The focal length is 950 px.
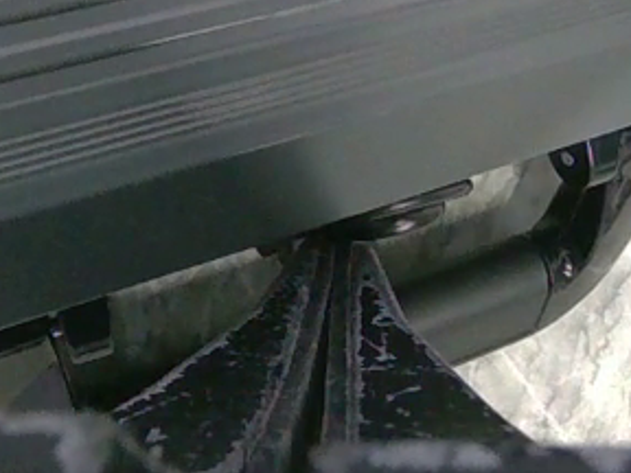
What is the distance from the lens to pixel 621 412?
23.6 centimetres

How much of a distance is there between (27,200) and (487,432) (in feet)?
0.147

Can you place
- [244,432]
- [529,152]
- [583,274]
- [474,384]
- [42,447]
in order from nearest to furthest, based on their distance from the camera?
[42,447] → [244,432] → [529,152] → [583,274] → [474,384]

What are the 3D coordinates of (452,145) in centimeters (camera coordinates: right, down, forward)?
(1.6, -1.0, 10.6)

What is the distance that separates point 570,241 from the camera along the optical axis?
195 millimetres

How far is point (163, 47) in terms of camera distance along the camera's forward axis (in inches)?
3.48

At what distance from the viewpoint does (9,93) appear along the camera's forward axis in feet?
0.276

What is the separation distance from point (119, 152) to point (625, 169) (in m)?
0.119

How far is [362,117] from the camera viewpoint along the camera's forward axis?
0.097 m

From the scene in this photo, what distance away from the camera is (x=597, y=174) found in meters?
0.171

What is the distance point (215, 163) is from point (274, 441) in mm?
29

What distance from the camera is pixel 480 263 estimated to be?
0.194 m

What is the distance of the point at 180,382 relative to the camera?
3.63 inches

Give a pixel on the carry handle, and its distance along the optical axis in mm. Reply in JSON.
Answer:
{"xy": [505, 259], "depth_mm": 195}

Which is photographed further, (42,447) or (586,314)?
(586,314)

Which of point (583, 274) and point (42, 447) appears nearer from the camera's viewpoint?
point (42, 447)

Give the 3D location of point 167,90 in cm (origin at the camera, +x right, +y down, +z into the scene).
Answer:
(-1.4, -1.4, 8.9)

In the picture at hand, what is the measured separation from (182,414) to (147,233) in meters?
0.021
